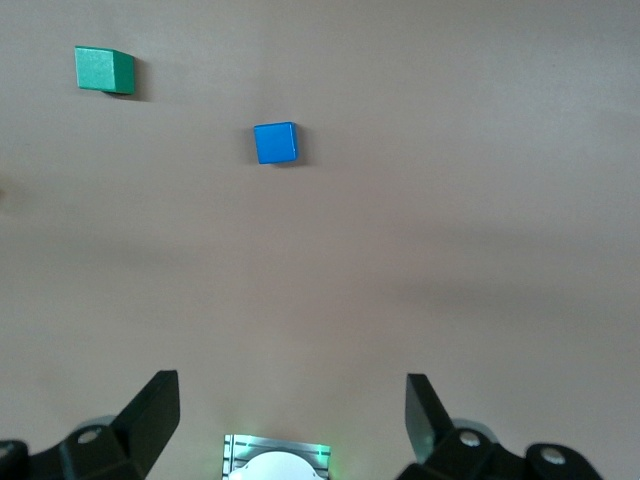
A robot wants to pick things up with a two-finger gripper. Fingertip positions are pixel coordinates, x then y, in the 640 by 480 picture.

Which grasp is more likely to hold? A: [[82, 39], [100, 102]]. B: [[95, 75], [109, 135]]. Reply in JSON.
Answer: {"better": "A", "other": "finger_hits_object"}

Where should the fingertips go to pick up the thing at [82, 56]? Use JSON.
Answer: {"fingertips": [[102, 102], [106, 39]]}

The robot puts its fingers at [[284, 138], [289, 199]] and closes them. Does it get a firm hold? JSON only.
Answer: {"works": false, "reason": "finger_hits_object"}

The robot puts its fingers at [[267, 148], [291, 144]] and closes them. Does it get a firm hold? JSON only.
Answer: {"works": false, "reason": "too_narrow"}

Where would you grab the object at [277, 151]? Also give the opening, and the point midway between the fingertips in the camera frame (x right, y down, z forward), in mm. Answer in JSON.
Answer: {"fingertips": [[252, 145], [305, 139]], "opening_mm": 74, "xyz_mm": [-60, -137, 534]}

